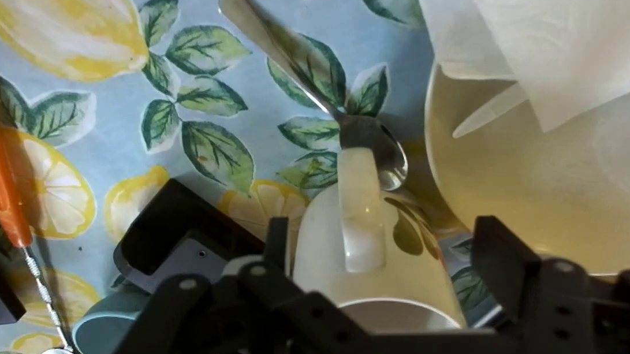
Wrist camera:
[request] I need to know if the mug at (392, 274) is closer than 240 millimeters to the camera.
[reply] Yes
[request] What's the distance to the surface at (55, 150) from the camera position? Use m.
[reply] That's 0.247 meters.
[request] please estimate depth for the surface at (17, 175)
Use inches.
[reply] That's 10.1 inches.
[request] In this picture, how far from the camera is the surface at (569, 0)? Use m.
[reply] Close to 0.160 meters.
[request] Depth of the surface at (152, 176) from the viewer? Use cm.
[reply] About 25.3 centimeters from the camera.
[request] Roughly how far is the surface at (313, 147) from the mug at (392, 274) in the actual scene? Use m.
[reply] 0.093 meters or so.
